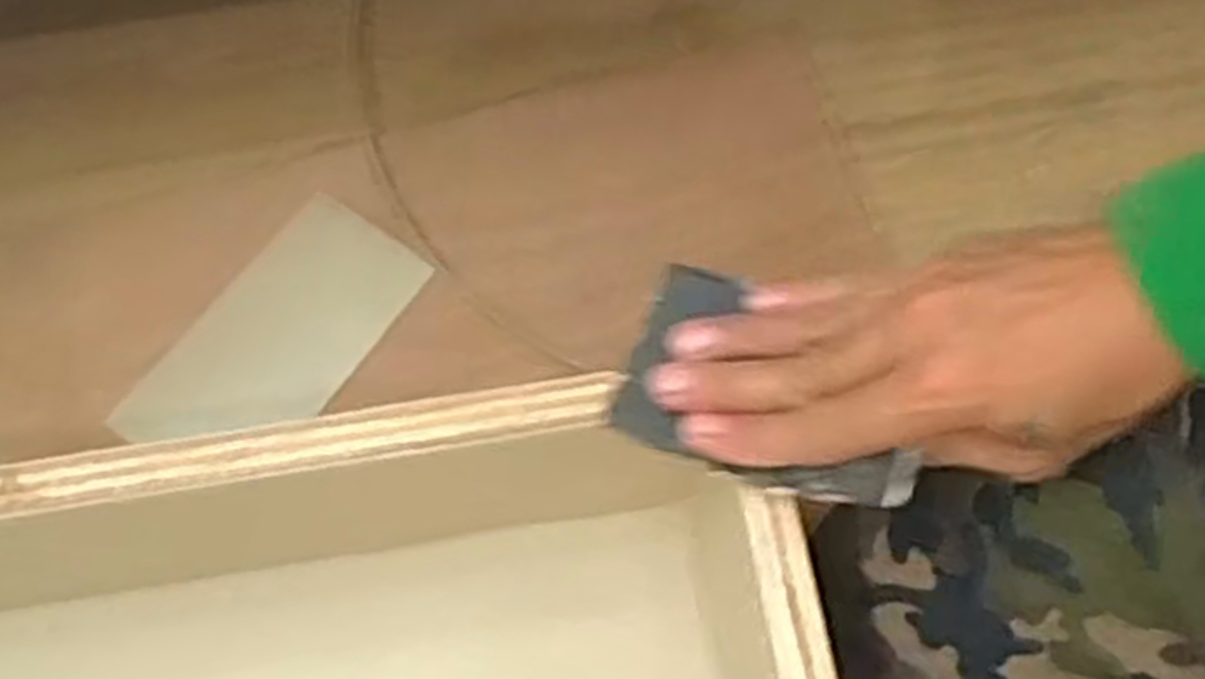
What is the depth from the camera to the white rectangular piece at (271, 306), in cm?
63.7
